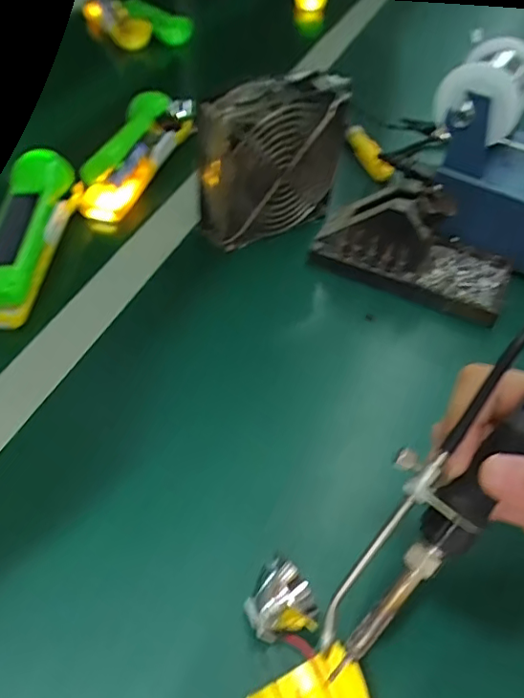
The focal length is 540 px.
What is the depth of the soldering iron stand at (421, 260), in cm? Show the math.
Opposite edges: (325, 222), (506, 290)
Actual span ≈ 16.0 cm
Apparent span = √((506 − 325)² + (290 − 222)²) = 193 px
Depth = focal length × actual span ÷ apparent span = 540 × 16.0 ÷ 193 = 44.8 cm
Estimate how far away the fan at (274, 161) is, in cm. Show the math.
Opposite edges: (274, 76), (274, 236)
Actual span ≈ 13.7 cm
Apparent span = 236 − 76 = 160 px
Depth = focal length × actual span ÷ apparent span = 540 × 13.7 ÷ 160 = 46.2 cm
